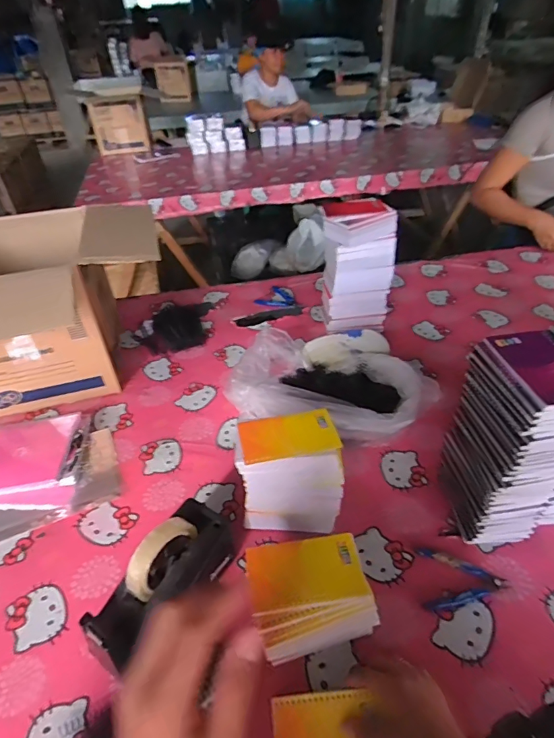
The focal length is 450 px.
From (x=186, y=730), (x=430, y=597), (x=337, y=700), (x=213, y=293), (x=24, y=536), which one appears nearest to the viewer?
(x=186, y=730)

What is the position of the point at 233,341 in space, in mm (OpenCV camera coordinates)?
(-107, -67, 1104)

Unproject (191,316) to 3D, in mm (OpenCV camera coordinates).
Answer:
(-221, -136, 1165)

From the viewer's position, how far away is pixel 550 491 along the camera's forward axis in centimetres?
59.4

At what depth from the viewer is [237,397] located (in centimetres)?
84.8

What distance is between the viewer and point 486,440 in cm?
58.8

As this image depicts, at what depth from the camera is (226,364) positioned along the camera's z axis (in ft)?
3.334

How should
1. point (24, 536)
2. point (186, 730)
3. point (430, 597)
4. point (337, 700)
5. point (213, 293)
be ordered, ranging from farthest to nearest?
point (213, 293)
point (24, 536)
point (430, 597)
point (337, 700)
point (186, 730)

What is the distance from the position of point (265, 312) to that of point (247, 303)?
0.073 m

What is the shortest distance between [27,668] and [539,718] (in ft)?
1.995

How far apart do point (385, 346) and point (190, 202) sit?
151.3 cm

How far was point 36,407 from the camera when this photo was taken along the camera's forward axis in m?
0.931

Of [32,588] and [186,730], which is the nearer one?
[186,730]

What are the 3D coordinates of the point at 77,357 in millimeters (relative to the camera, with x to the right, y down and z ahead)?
(-387, -22, 871)

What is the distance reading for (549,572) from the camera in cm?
62.7

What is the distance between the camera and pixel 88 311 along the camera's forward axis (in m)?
0.828

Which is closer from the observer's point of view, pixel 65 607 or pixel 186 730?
pixel 186 730

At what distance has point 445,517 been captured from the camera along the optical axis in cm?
69.9

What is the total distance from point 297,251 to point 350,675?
80.86 inches

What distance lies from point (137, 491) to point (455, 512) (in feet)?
1.689

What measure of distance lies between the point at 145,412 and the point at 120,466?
13.9cm

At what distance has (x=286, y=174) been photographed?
2.258m
